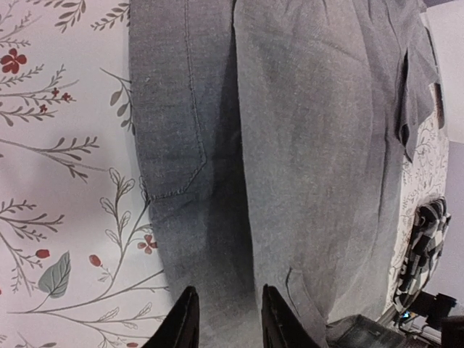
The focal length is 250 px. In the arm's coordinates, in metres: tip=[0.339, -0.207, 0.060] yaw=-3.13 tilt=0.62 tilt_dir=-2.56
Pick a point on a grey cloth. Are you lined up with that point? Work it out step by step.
Grey cloth: at (332, 106)
Where the gripper would land if lowered straight down: (184, 248)
Error right in the picture ≈ 0.133 m
Error up in the picture ≈ 0.091 m
Picture right, in the arm's axes = (cos(yaw), sin(yaw)) = (cos(-3.13), sin(-3.13)) = (-1.000, -0.012)
Picture up, in the arm's axes = (-sin(yaw), cos(yaw)) = (0.012, -1.000)
Move = error right · picture right + error up · picture up = 0.133 · (-1.000, -0.012) + 0.091 · (0.012, -1.000) = (-0.132, -0.093) m
Goal = tip + move = (0.339, -0.207) + (-0.132, -0.093) = (0.207, -0.300) m
Distance to move = √((-0.132)² + (-0.093)²) = 0.161 m
Lined up (within 0.02 m)? 0.161 ≥ 0.02, so no
